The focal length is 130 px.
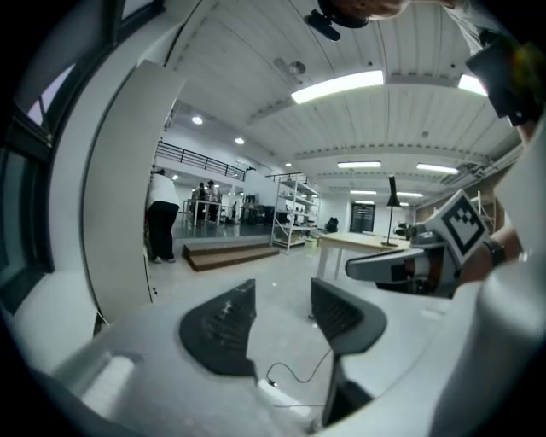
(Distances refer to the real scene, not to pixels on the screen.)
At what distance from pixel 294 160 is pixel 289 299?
3647 millimetres

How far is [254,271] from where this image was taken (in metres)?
1.74

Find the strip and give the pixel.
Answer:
(289, 400)

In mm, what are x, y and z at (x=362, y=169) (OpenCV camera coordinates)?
(2859, -1566, 3690)

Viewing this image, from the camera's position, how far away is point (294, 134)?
2693 millimetres

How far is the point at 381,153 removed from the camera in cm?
226.0

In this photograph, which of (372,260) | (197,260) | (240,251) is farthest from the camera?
(240,251)

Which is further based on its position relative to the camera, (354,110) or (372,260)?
(354,110)

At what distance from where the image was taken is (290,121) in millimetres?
2271

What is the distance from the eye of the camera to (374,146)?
2.34 meters

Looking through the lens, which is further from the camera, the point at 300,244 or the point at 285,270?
the point at 300,244

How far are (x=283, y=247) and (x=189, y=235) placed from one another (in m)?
2.27

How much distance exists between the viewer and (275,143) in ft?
9.93

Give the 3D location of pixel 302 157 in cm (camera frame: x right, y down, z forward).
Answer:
(76.1, -174.4, 356.7)

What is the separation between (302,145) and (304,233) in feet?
9.14

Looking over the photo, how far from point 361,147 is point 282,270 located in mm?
3254

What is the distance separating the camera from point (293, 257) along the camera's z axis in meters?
2.66

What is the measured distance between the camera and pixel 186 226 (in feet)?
8.84
